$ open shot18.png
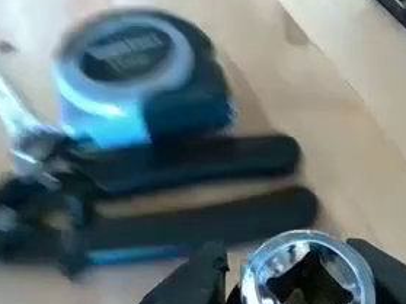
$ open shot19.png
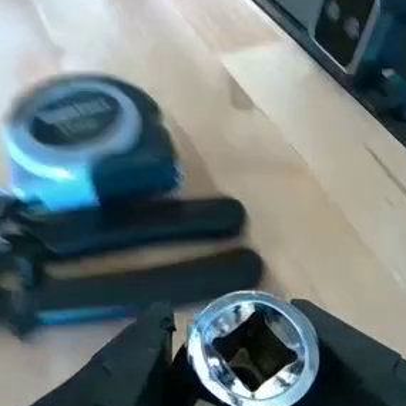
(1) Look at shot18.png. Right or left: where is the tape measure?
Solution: left
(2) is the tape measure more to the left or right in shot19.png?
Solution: left
